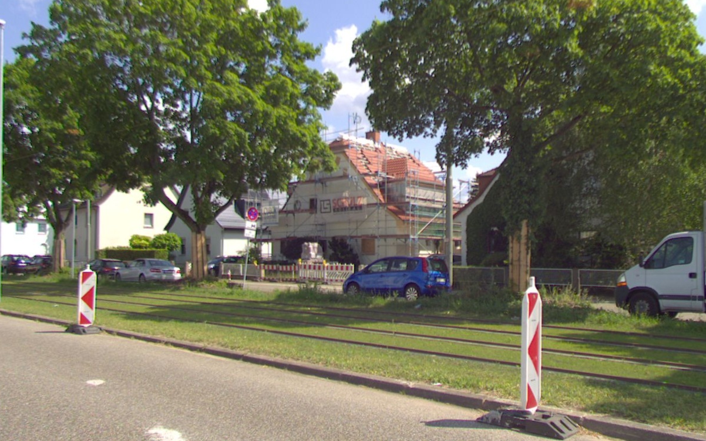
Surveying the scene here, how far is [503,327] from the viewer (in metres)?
12.4

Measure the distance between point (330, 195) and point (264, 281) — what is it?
7.56 meters

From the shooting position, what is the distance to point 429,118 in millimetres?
19620

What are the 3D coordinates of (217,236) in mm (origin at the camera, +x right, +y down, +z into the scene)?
(-11559, 1395, 50878)

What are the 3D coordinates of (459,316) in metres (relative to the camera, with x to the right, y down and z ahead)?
(2.73, 2.36, 14.74)

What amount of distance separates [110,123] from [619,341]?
73.0ft

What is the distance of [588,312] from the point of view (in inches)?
548

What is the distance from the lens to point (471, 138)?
59.8 feet

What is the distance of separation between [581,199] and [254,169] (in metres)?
16.2

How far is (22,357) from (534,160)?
13.4 metres

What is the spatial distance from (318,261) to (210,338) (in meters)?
27.0

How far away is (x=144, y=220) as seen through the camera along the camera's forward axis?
214ft

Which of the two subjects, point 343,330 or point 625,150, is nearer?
point 343,330

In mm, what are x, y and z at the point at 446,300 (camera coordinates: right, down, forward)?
(2740, 2298, 17016)

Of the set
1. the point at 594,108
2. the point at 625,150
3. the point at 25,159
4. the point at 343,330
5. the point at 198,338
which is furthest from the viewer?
the point at 25,159

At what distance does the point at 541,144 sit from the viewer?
770 inches

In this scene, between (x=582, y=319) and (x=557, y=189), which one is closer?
(x=582, y=319)

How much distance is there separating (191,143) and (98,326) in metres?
16.4

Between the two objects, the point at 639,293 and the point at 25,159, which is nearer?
the point at 639,293

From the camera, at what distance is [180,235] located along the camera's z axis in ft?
181

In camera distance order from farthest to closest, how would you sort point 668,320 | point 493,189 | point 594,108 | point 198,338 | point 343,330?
1. point 493,189
2. point 594,108
3. point 668,320
4. point 343,330
5. point 198,338

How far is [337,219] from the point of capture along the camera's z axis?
130 ft

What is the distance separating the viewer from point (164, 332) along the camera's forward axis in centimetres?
1126
